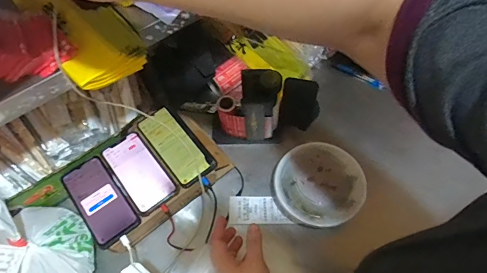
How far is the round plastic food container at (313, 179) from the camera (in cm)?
69.2
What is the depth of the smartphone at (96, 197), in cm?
62.6
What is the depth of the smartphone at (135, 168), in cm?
64.8
